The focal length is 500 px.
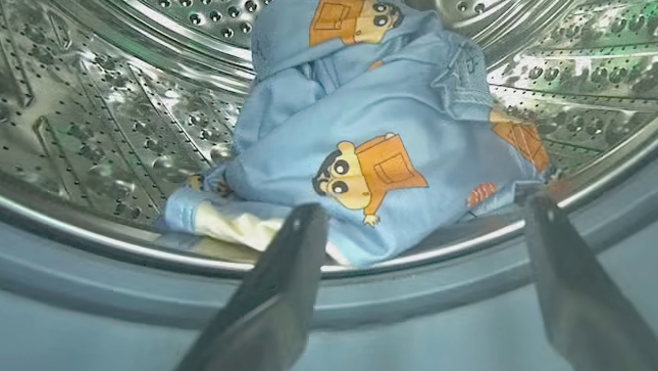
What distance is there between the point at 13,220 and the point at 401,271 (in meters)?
0.134

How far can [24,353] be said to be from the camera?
0.161 metres

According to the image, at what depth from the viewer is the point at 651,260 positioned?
15.0cm

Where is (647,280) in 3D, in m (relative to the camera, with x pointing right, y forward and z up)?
(0.102, 0.149, -0.032)

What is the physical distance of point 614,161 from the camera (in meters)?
0.179

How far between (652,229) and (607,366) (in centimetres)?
11.5

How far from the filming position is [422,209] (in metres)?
0.215

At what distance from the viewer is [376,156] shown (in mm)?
224

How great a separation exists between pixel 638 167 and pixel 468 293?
80 millimetres

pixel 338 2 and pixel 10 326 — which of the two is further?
pixel 338 2

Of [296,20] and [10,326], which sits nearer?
[10,326]

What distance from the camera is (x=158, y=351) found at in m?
0.181

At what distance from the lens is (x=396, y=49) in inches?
9.12

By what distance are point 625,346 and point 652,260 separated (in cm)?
10.9

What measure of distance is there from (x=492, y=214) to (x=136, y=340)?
5.54 inches

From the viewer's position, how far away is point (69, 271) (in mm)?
186

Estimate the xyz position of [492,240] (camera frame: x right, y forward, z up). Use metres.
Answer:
(0.068, 0.204, -0.024)

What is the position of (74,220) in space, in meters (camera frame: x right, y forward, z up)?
(-0.089, 0.203, -0.012)

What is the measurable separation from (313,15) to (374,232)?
116 millimetres

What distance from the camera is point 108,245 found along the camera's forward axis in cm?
20.4
